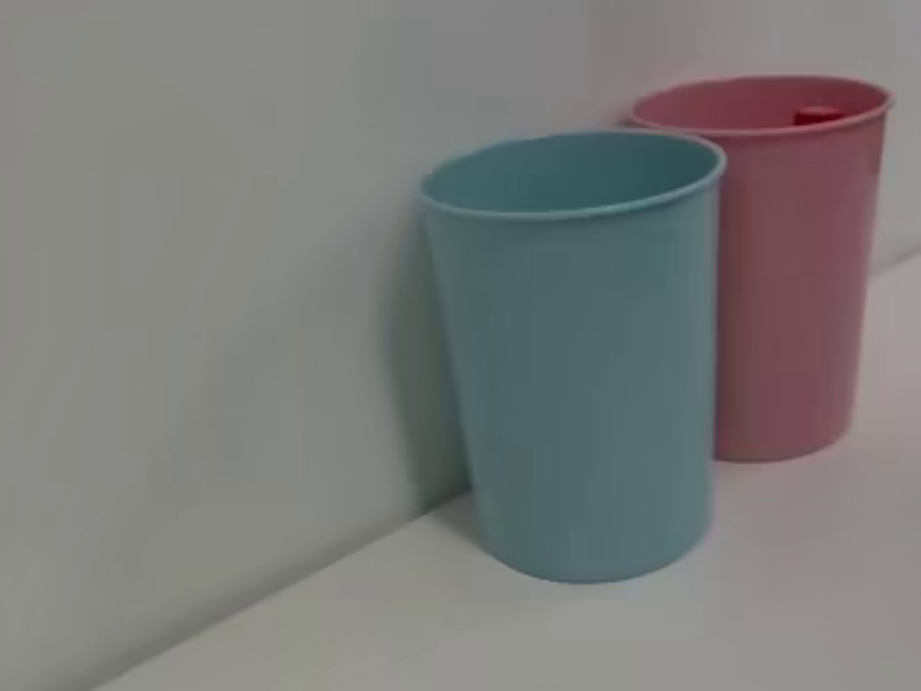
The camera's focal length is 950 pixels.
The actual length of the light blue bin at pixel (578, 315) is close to 267 millimeters.
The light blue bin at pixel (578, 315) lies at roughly 466 millimeters from the camera.
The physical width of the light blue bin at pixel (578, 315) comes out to 143 millimeters.
